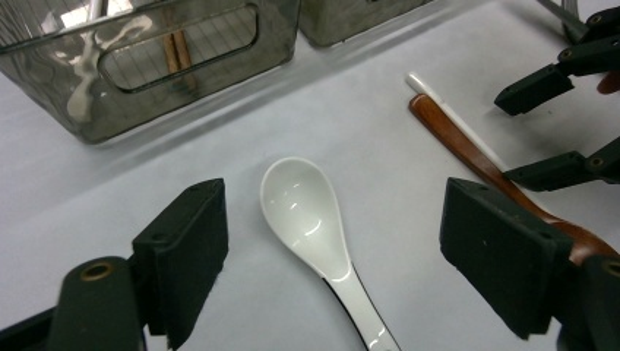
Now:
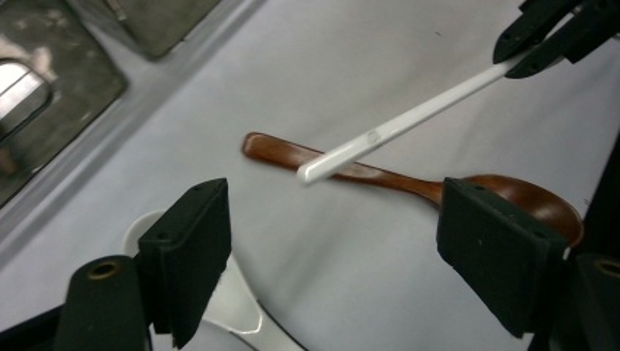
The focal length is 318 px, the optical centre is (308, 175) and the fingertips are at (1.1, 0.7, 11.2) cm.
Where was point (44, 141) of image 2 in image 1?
[218, 75]
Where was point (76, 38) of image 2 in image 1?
[295, 6]
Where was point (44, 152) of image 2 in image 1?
[218, 83]
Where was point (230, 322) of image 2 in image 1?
[324, 268]
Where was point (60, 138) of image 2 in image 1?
[229, 78]
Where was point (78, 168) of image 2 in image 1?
[233, 105]
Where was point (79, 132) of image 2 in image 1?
[244, 79]
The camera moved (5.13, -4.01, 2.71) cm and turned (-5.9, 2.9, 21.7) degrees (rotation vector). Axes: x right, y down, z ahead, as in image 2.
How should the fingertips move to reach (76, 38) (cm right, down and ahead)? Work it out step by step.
Same point in image 1: (295, 6)
Lens distortion: small
With the camera's turn undone = (295, 6) rotated by (5.9, -2.9, -21.7) degrees = (205, -18)
Disparity in x = 205 - 76 = 129 px
Pixels from centre = 205 - 308 = -103 px
Depth = (focal length · move right - pixels from centre · move ahead) / disparity = (318 · 5.13 - (-103) · 2.71) / 129 = (1631.34 - (-279.13)) / 129 = 1910.47 / 129 = 14.8 cm
Right of the camera = (x - centre x) · depth / focal length = (76 - 308) · 14.8 / 318 = -10.8 cm
Down from the camera = (y - centre y) · depth / focal length = (38 - 175) · 14.8 / 318 = -6.4 cm
Offset = (right, down, depth) - fingertips = (-10.8, -6.4, 14.8) - (1.1, 0.7, 11.2) = (-11.9, -7.1, 3.6) cm
Between the fingers? no
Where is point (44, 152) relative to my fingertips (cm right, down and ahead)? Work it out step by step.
Same point in image 1: (218, 83)
Lens distortion: small
With the camera's turn undone = (218, 83) rotated by (5.9, -2.9, -21.7) degrees = (162, 91)
Disparity in x = 162 - 44 = 118 px
Pixels from centre = 162 - 308 = -146 px
Depth = (focal length · move right - pixels from centre · move ahead) / disparity = (318 · 5.13 - (-146) · 2.71) / 118 = (1631.34 - (-395.66)) / 118 = 2027 / 118 = 17.2 cm
Right of the camera ≈ -14.5 cm
Down from the camera ≈ -1.2 cm
Offset = (right, down, depth) - fingertips = (-14.5, -1.2, 17.2) - (1.1, 0.7, 11.2) = (-15.6, -1.9, 6.0) cm
Between the fingers? no
